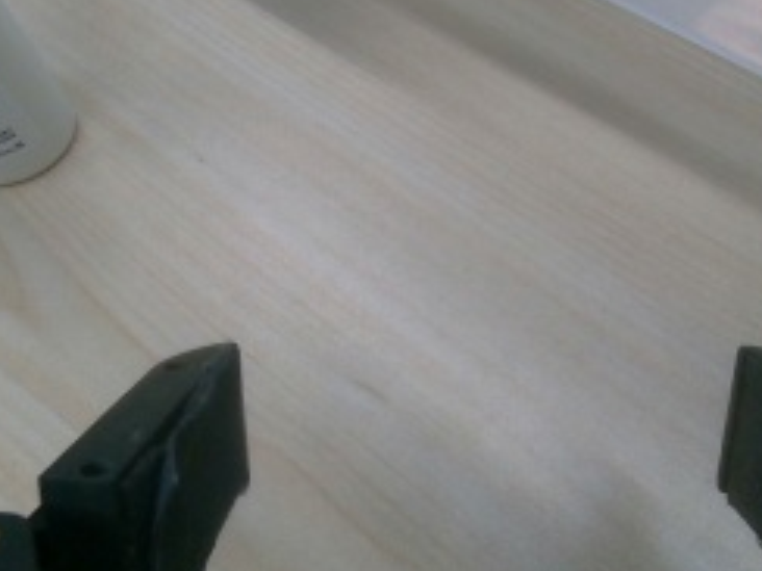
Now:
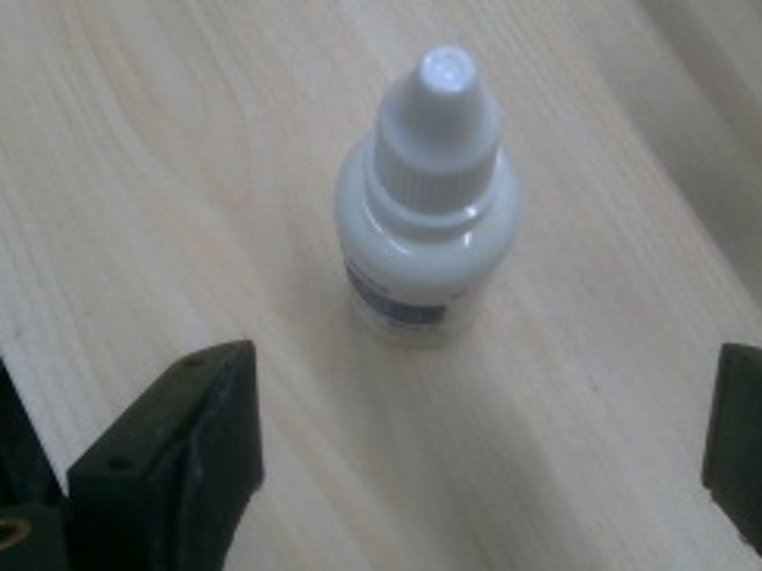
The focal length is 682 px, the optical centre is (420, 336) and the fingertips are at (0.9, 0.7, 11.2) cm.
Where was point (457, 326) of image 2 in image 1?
[50, 147]
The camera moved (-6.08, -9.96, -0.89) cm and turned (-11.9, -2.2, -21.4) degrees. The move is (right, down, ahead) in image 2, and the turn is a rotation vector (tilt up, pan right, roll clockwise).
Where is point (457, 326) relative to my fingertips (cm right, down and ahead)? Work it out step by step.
Same point in image 1: (50, 147)
Lens distortion: small
Corrected for the turn = (50, 147) rotated by (11.9, 2.2, 21.4) degrees = (175, -142)
Disparity in y = -142 − 326 = -468 px
Pixels from centre = -142 − 336 = -478 px
Depth = (focal length × move down − pixels from centre × move ahead) ÷ disparity = (682 × (-9.96) − (-478) × (-0.89)) ÷ (-468) = (-6792.72 − 425.42) ÷ (-468) = -7218.14 ÷ (-468) = 15.4 cm
Right of the camera = (x − centre x) × depth ÷ focal length = (457 − 420) × 15.4 ÷ 682 = 0.8 cm
Down from the camera = (y − centre y) × depth ÷ focal length = (326 − 336) × 15.4 ÷ 682 = -0.2 cm
Offset = (right, down, depth) − fingertips = (0.8, -0.2, 15.4) − (0.9, 0.7, 11.2) = (-0.1, -0.9, 4.2) cm
Between the fingers? no
